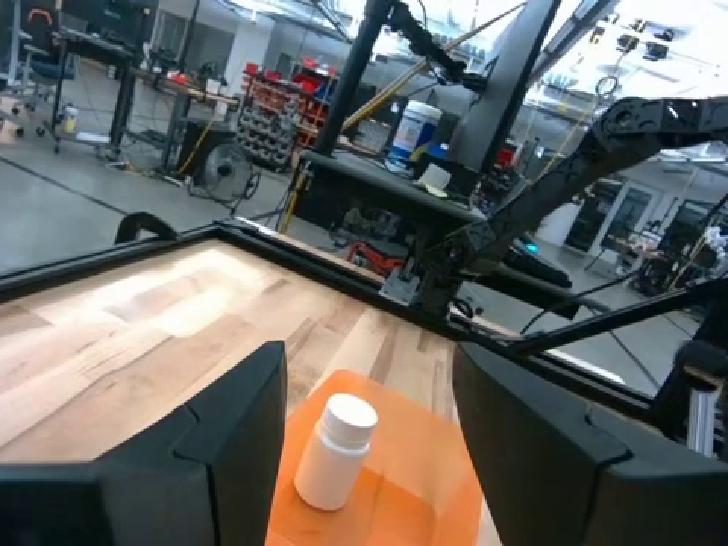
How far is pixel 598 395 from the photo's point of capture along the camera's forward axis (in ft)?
2.33

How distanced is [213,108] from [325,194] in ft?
10.98

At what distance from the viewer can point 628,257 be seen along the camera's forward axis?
14.376 feet

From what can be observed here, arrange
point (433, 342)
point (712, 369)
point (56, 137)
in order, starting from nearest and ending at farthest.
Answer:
point (712, 369) → point (433, 342) → point (56, 137)

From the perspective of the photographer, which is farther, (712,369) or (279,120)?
(279,120)

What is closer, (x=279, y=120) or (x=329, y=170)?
(x=329, y=170)

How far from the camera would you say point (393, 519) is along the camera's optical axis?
351 millimetres

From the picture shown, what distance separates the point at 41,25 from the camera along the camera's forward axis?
3680 millimetres

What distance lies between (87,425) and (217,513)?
324mm

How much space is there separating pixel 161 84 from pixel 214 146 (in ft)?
2.28

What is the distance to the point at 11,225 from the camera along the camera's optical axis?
7.608 ft

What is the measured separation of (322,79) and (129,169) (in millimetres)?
1782

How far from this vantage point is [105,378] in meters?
0.38

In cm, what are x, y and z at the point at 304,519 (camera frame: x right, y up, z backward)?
(-4.0, -16.3, -32.0)

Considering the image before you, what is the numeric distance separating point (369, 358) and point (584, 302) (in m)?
0.66

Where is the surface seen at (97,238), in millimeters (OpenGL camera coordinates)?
(-1436, 185, -2537)

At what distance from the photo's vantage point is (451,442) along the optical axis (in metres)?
0.41

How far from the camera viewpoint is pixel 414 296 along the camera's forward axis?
76.0 cm

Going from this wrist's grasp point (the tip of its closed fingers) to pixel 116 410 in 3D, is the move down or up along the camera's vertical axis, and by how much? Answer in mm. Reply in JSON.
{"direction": "down", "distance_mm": 81}

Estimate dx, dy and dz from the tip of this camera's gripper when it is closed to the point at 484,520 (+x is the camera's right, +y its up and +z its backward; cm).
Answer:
(9.1, -17.2, -27.4)

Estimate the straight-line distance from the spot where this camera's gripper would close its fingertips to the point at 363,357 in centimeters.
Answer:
48.0

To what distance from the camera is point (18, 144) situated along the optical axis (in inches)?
143.04

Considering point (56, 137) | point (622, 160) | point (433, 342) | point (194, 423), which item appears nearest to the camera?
point (194, 423)

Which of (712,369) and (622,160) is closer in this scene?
(712,369)

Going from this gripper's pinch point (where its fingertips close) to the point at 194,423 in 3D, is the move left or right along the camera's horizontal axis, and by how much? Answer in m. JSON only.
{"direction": "left", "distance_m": 0.025}

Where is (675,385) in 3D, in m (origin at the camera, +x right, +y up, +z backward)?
(0.409, -0.149, -0.672)

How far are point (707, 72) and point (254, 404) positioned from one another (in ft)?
17.85
